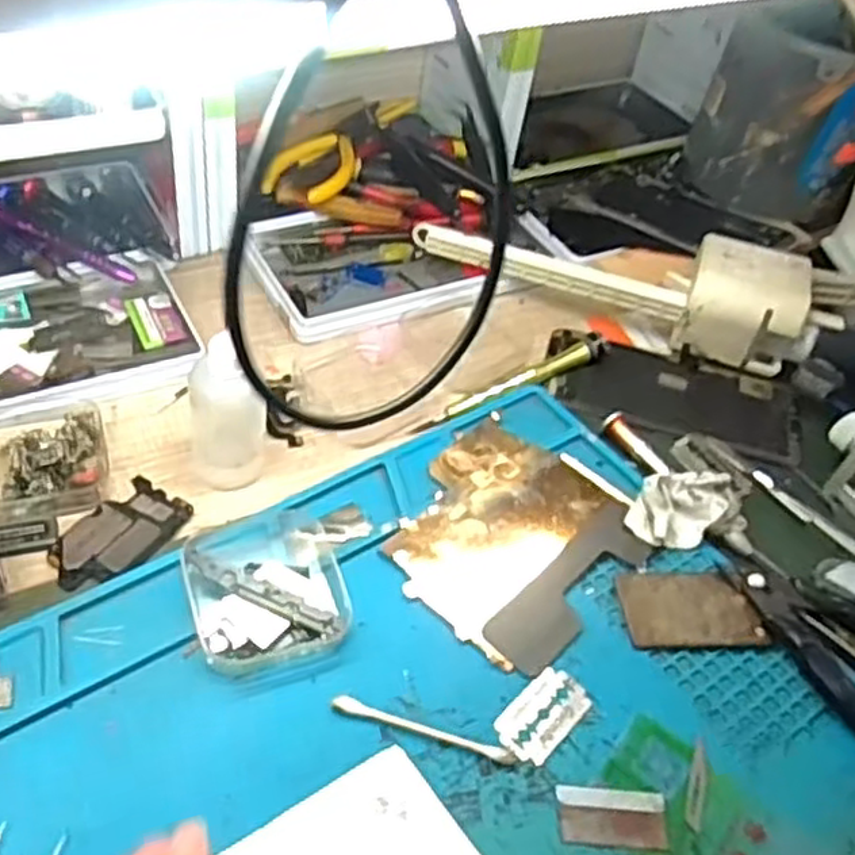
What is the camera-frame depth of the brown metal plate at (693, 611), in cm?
38.8
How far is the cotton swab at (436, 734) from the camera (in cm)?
33.8
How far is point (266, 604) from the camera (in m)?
0.360
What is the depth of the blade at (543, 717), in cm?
34.8
